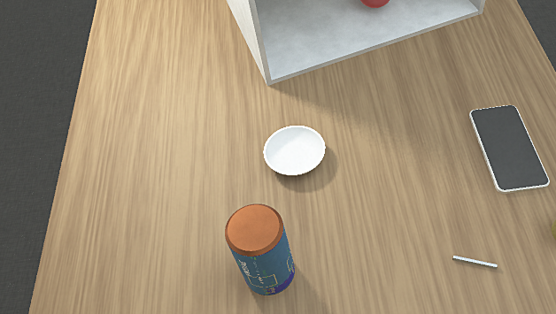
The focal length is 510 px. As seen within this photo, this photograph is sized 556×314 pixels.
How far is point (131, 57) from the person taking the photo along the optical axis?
0.96 meters

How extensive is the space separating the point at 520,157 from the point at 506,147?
0.93 inches

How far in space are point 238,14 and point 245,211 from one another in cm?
45.0

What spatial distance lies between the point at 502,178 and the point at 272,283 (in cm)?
34.9

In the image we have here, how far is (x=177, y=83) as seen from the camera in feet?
2.96

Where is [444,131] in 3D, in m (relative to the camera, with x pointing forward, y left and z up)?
(0.764, -0.251, 0.039)

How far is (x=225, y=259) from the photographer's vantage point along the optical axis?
68.8 centimetres

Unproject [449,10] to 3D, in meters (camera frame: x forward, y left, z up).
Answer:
(0.911, -0.307, 0.264)

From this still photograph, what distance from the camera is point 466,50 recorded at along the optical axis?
85.8cm

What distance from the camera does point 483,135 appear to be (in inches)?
29.09

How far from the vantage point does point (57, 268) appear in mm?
718

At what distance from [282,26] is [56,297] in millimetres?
574

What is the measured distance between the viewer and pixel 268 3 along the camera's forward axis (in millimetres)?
988

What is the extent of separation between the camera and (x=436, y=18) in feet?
2.96

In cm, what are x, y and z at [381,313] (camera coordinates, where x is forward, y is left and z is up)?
(61.4, -12.5, -19.1)

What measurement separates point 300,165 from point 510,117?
32.4 cm

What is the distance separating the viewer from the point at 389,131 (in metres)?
0.78
